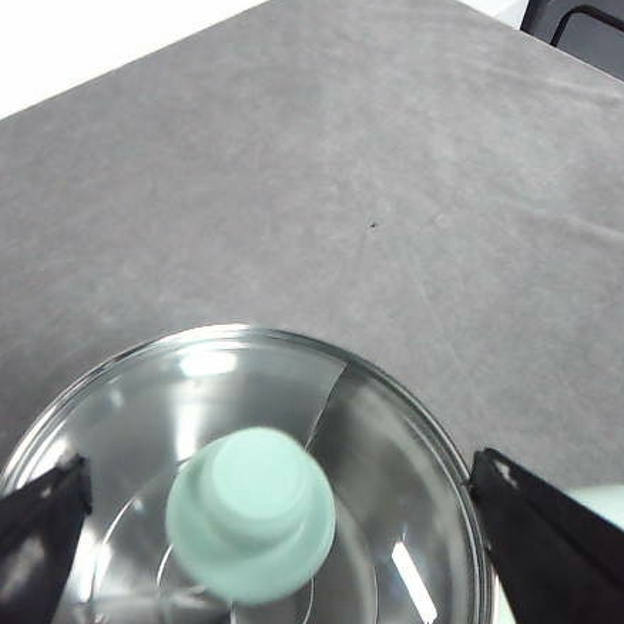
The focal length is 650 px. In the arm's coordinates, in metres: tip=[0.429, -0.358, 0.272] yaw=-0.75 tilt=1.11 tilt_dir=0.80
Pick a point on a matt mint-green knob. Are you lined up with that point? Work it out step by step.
Matt mint-green knob: at (251, 505)
Spot straight below the gripper: (272, 607)
Error right in the image ≈ -0.007 m
Error up in the image ≈ 0.018 m
Image right, in the arm's axes = (cos(yaw), sin(yaw)) = (cos(-0.75), sin(-0.75)) = (0.732, -0.682)
Image up, in the arm's axes = (-sin(yaw), cos(yaw)) = (0.682, 0.732)
Move = error right · image right + error up · image up = -0.007 · (0.732, -0.682) + 0.018 · (0.682, 0.732) = (0.007, 0.018) m
Goal = tip + move = (0.429, -0.358) + (0.007, 0.018) = (0.436, -0.340) m
Distance to move = √(0.007² + 0.018²) = 0.019 m
Lined up (within 0.02 m)? 0.019 < 0.02, so yes
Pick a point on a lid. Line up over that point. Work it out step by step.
Lid: at (184, 391)
Spot straight below the gripper: (272, 607)
Error right in the image ≈ -0.033 m
Error up in the image ≈ 0.083 m
Image right, in the arm's axes = (cos(yaw), sin(yaw)) = (cos(-0.75), sin(-0.75)) = (0.732, -0.682)
Image up, in the arm's axes = (-sin(yaw), cos(yaw)) = (0.682, 0.732)
Move = error right · image right + error up · image up = -0.033 · (0.732, -0.682) + 0.083 · (0.682, 0.732) = (0.032, 0.083) m
Goal = tip + move = (0.429, -0.358) + (0.032, 0.083) = (0.461, -0.275) m
Distance to move = √(0.032² + 0.083²) = 0.089 m
Already lined up (within 0.02 m)? 0.089 ≥ 0.02, so no
